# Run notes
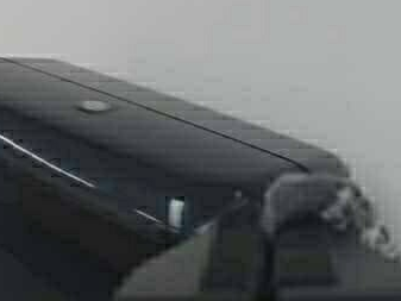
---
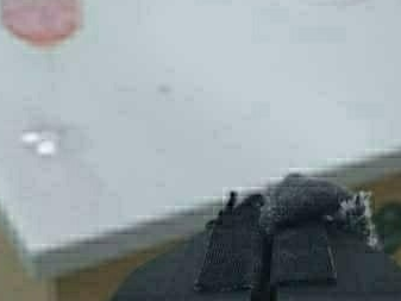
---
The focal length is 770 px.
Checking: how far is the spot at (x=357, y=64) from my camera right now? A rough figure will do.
102 centimeters
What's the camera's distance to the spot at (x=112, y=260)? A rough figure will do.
73 centimeters
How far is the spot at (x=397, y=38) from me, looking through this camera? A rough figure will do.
111 centimeters
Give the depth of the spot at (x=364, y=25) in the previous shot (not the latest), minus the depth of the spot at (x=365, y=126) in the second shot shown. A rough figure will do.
-45 centimeters
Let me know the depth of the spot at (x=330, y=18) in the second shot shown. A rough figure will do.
118 centimeters
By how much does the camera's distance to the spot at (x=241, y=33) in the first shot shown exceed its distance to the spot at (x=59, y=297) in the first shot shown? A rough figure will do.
10 centimeters
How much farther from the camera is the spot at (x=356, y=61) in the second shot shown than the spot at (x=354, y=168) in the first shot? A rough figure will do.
60 centimeters
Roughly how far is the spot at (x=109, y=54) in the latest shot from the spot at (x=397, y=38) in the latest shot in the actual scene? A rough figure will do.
42 centimeters
